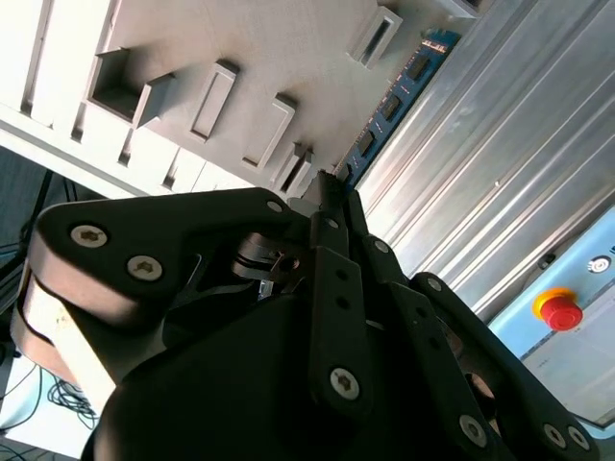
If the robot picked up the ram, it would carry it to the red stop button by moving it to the right in the frame.
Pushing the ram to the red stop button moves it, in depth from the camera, farther
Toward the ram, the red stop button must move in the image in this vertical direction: up.
